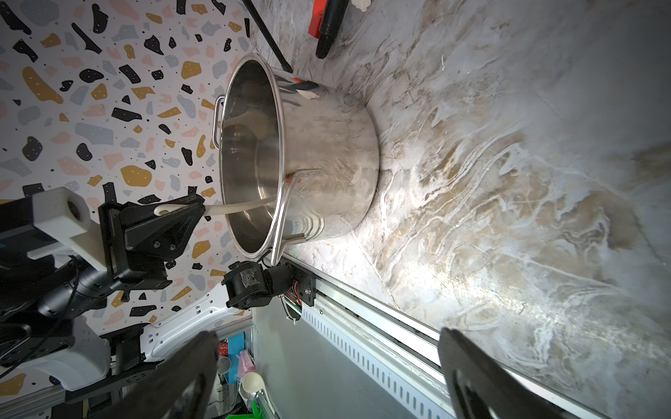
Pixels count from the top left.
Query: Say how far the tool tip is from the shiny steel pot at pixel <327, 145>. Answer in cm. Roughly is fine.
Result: 22
